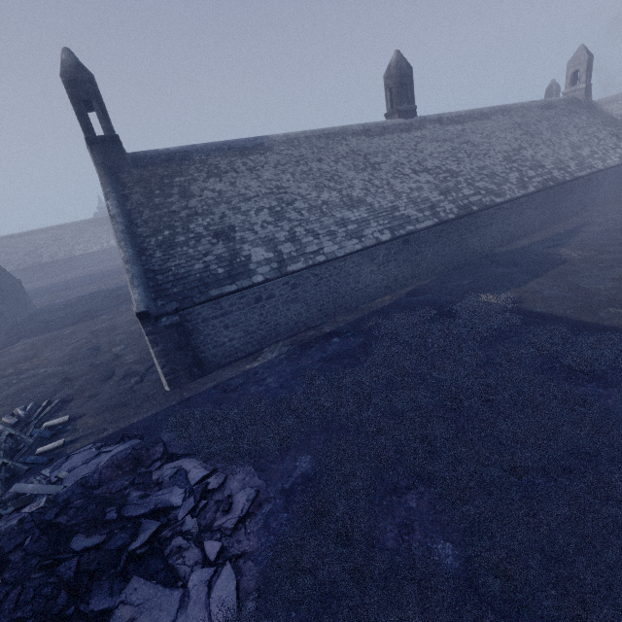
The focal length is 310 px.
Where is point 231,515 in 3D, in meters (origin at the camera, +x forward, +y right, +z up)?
(6.37, -1.62, -4.19)

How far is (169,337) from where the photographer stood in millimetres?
11219

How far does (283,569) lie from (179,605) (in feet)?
5.76

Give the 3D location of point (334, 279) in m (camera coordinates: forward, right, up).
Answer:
(14.52, 1.11, 1.47)

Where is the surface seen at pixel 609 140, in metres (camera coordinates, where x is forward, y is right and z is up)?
(26.67, 25.63, 14.63)

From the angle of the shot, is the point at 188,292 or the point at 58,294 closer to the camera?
the point at 188,292

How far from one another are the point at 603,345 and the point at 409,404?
5798mm

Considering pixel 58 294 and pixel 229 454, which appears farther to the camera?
pixel 58 294

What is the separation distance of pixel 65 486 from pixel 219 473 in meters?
3.94

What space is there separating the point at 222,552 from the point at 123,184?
14557mm

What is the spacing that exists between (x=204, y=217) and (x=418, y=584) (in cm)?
1381

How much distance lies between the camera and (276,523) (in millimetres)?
6168

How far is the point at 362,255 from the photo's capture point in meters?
14.9

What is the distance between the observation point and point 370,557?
5.15m

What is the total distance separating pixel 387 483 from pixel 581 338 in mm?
7230

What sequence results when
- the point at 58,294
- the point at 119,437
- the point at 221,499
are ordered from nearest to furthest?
the point at 221,499 < the point at 119,437 < the point at 58,294

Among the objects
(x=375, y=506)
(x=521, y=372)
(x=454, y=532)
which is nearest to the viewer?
(x=454, y=532)

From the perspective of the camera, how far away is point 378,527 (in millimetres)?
5719

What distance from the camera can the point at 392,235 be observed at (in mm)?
15422

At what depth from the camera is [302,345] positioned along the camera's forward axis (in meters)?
13.0

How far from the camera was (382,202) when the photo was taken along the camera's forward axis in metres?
16.6

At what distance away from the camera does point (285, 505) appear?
6.48 m
